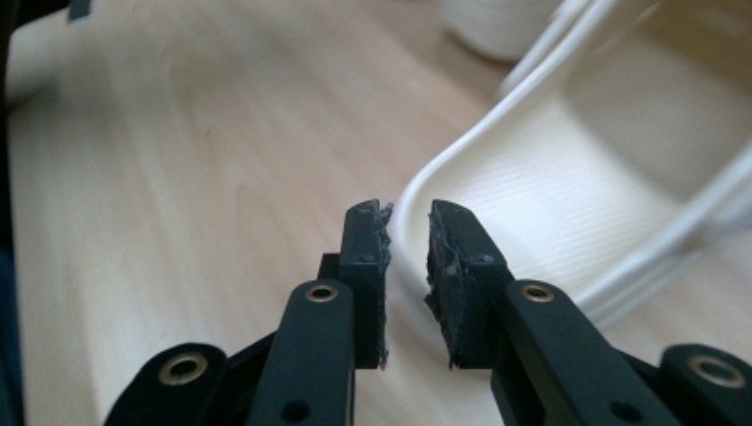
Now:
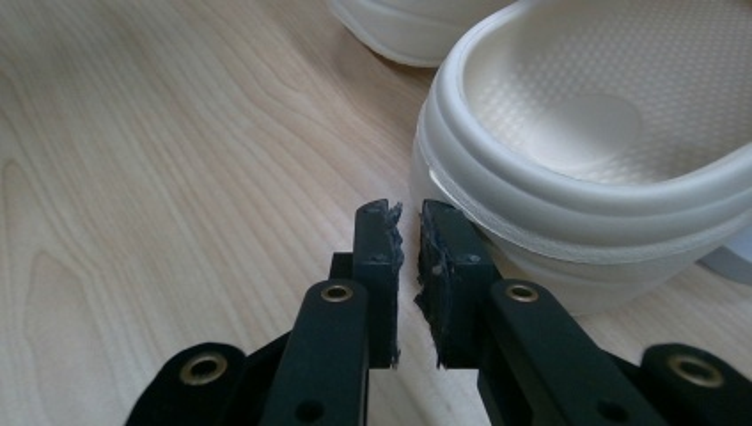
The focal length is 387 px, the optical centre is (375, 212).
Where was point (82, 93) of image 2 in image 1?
[253, 82]
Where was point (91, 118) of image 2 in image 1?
[262, 98]
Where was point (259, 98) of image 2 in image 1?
[385, 85]
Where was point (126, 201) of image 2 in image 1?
[296, 152]
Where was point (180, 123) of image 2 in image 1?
[327, 102]
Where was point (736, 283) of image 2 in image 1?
out of view
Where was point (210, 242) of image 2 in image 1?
[359, 179]
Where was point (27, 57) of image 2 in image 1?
[211, 59]
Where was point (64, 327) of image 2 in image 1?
[266, 229]
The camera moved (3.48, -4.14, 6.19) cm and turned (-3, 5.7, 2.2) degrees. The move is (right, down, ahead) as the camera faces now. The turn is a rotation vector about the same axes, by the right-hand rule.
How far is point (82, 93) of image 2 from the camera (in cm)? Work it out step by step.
Match in image 1: (253, 82)
Lens distortion: small
With the camera's turn undone = (253, 82) rotated by (3, -5.7, -2.2) degrees = (201, 59)
Disparity in x = 201 - 82 = 119 px
Pixels from centre = 201 - 375 = -174 px
Depth = (focal length * move right - pixels from centre * move ahead) / disparity = (387 * 3.48 - (-174) * 6.19) / 119 = (1346.76 - (-1077.06)) / 119 = 2423.82 / 119 = 20.4 cm
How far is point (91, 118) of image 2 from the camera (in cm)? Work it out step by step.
Match in image 1: (262, 98)
Lens distortion: small
With the camera's turn undone = (262, 98) rotated by (3, -5.7, -2.2) degrees = (211, 76)
Disparity in x = 211 - 91 = 120 px
Pixels from centre = 211 - 375 = -164 px
Depth = (focal length * move right - pixels from centre * move ahead) / disparity = (387 * 3.48 - (-164) * 6.19) / 120 = (1346.76 - (-1015.16)) / 120 = 2361.92 / 120 = 19.7 cm
